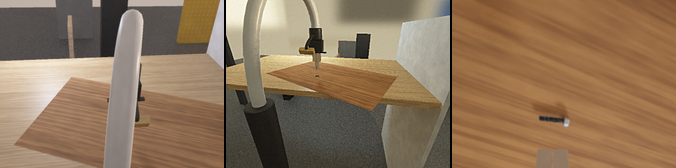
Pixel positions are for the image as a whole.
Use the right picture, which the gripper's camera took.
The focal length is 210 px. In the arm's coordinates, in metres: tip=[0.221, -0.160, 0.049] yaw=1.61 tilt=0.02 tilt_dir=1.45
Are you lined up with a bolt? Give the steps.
Bolt: pixel (556, 119)
Spot straight below the gripper: (551, 118)
Offset right in the picture ≈ 0.004 m
Offset up in the picture ≈ 0.003 m
Picture right, in the arm's axes = (cos(yaw), sin(yaw)) = (cos(1.61), sin(1.61)) = (-0.039, 0.999)
Picture up, in the arm's axes = (-sin(yaw), cos(yaw)) = (-0.999, -0.039)
Move = offset right × picture right + offset up × picture up = 0.004 × (-0.039, 0.999) + 0.003 × (-0.999, -0.039) = (-0.003, 0.004) m
Target = tip + move = (0.221, -0.160) + (-0.003, 0.004) = (0.218, -0.156) m
Distance to move = √((-0.003)² + 0.004²) = 0.005 m
Lined up (within 0.02 m)? 0.005 < 0.02, so yes
